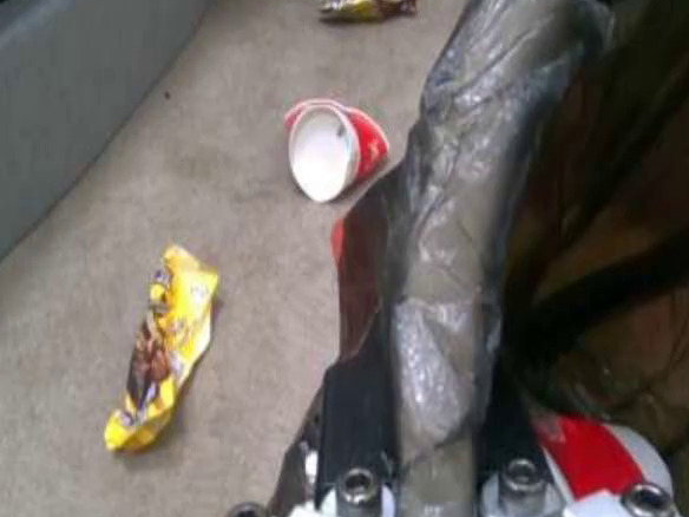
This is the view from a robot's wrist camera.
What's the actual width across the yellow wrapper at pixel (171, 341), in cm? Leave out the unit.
5.9
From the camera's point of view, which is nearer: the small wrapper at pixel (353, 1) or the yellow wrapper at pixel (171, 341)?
yellow wrapper
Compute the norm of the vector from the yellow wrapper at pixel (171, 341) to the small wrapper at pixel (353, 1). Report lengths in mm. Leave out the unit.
721
